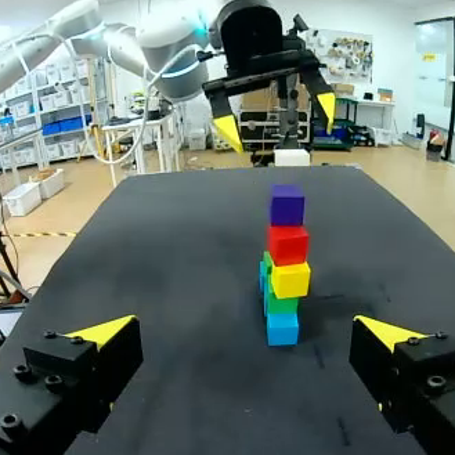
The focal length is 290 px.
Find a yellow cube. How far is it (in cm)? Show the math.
Position in the image: (289, 277)
Edges: (271, 280), (309, 280)
Size in pixels = 309 − 271 = 38 px
Physical size ≈ 3.5 cm
Distance from the camera = focal length × physical size ÷ size in pixels = 290 × 3.5 ÷ 38 = 26.7 cm
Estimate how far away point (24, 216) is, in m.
2.232
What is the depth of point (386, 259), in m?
0.419
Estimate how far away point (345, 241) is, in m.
0.467
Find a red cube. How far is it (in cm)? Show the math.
Position in the image: (289, 241)
Edges: (268, 245), (307, 245)
Size in pixels = 307 − 268 = 39 px
Physical size ≈ 3.5 cm
Distance from the camera = focal length × physical size ÷ size in pixels = 290 × 3.5 ÷ 39 = 26.0 cm
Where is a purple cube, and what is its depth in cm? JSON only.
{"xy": [289, 201], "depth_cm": 26.5}
